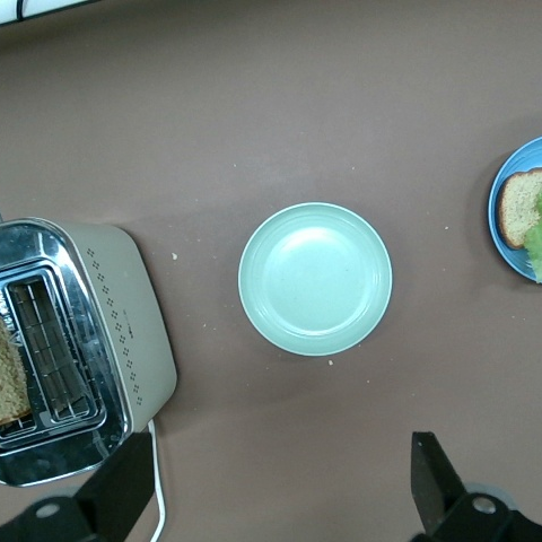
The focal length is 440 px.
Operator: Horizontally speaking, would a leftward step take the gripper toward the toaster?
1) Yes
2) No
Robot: 1) Yes
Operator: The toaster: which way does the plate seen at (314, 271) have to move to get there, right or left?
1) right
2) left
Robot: 2) left
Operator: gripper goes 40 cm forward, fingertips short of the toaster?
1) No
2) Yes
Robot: 1) No
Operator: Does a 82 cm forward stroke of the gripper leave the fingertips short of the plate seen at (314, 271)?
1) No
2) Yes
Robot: 1) No
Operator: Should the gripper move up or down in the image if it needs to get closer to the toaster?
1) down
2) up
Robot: 2) up
